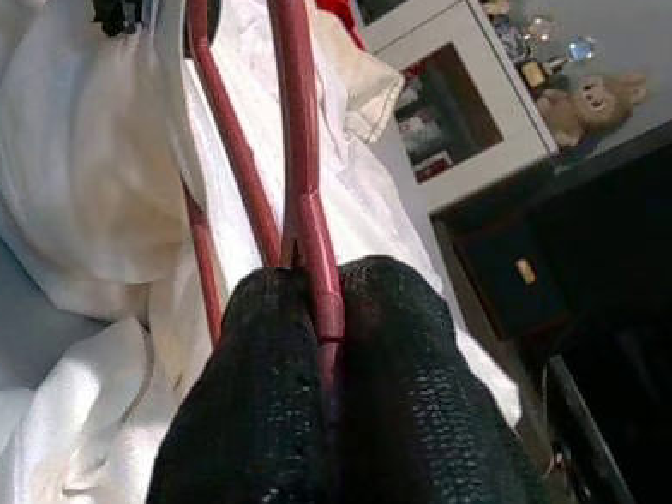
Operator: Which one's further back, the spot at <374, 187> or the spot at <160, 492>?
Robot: spot at <374, 187>
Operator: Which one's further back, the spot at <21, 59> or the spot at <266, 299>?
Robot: spot at <21, 59>
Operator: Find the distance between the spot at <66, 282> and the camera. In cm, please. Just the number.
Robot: 25.8
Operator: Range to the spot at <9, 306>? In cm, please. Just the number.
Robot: 24.1
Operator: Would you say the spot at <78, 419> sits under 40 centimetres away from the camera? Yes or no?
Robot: yes
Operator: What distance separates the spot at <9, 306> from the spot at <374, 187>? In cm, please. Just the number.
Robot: 53.3
